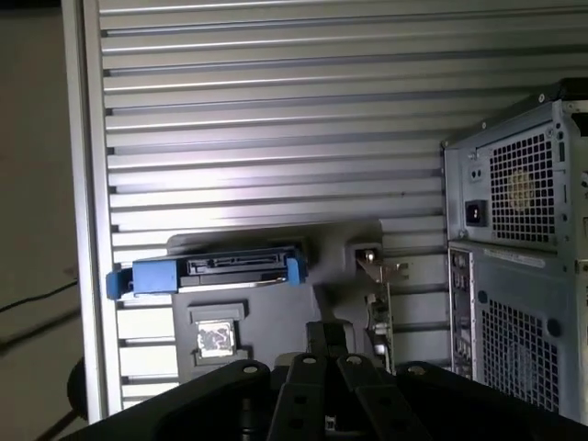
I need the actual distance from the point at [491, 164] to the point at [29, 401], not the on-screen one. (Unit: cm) 153.6 centimetres
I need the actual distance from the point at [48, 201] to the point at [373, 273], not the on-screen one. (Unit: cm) 129.7 centimetres
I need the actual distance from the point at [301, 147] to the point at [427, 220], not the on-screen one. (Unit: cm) 14.8 centimetres
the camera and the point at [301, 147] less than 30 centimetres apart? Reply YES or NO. NO
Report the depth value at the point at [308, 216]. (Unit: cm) 37.1 centimetres
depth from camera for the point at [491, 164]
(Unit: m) 0.302 metres
